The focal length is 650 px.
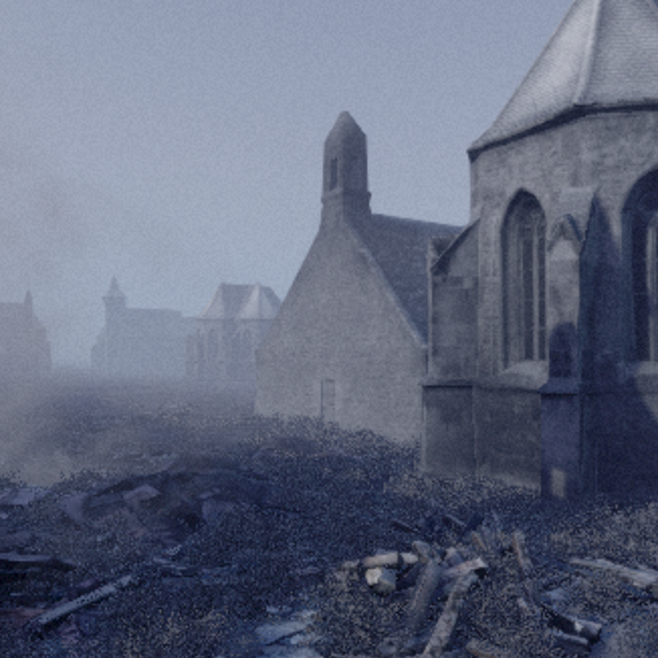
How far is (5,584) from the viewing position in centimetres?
735

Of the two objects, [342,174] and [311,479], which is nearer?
[311,479]

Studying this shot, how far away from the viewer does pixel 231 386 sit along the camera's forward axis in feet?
214

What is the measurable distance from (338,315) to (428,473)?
42.0 feet

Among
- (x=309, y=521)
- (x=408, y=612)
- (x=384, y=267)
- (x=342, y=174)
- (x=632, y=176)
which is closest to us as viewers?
(x=408, y=612)

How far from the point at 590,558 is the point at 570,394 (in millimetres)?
3020

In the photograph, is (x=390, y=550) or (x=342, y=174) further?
(x=342, y=174)

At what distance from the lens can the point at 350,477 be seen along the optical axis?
14.1 m

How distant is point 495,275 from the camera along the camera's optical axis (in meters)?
13.8

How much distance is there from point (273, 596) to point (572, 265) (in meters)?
7.54

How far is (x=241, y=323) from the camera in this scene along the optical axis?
79234mm

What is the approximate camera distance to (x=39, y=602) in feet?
23.1

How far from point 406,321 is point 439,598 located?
51.0 ft

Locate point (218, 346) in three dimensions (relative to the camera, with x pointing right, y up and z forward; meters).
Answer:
(-13.20, -2.26, 79.29)

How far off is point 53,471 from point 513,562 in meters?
10.3

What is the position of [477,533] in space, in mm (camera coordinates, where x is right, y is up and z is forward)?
(2027, -2783, 8580)

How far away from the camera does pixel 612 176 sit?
39.2ft

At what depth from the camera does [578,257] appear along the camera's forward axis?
11113 millimetres

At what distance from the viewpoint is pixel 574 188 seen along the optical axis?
12267 mm

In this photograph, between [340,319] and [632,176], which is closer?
[632,176]

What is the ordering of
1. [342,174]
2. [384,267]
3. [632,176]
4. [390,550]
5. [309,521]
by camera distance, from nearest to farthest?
[390,550]
[309,521]
[632,176]
[384,267]
[342,174]

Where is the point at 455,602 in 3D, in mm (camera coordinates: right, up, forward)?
(1265, -2717, 6267)

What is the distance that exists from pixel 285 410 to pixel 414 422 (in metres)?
10.1
